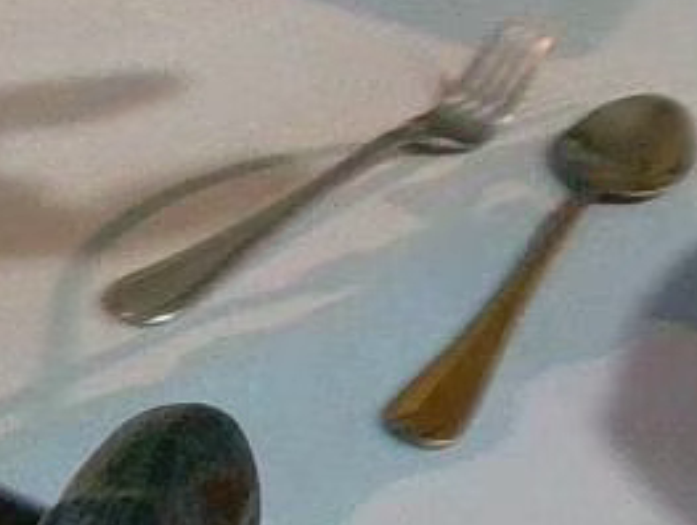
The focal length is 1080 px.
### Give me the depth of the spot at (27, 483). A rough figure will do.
It's roughly 24 centimetres from the lens.

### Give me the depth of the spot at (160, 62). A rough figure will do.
It's roughly 40 centimetres from the lens.

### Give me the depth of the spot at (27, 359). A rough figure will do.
It's roughly 27 centimetres from the lens.

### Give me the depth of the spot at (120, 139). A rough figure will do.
It's roughly 35 centimetres from the lens.

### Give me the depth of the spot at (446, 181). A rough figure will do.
It's roughly 34 centimetres from the lens.

